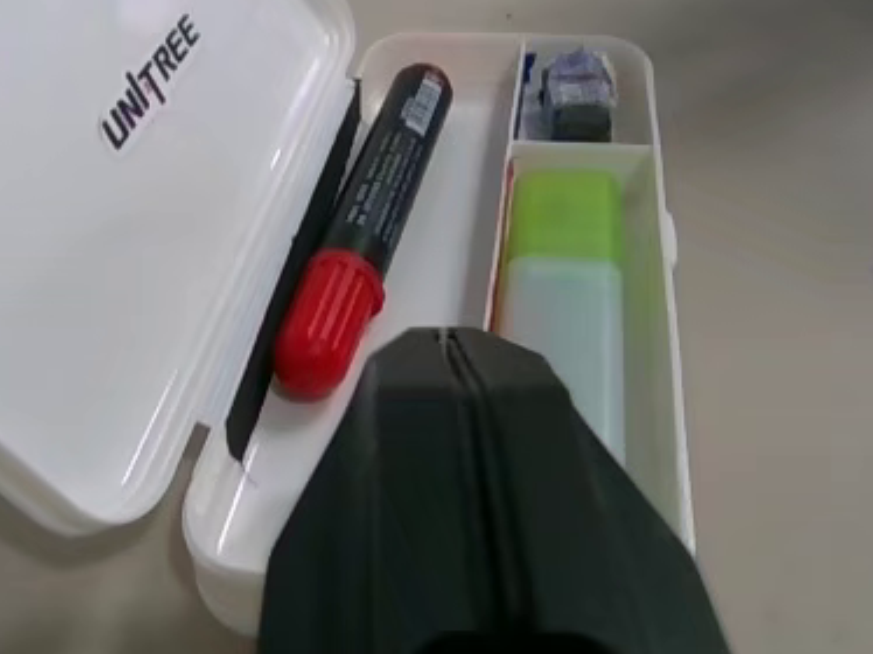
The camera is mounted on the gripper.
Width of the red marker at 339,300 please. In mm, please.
16mm.
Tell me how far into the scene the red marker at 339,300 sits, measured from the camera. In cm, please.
20.1cm.
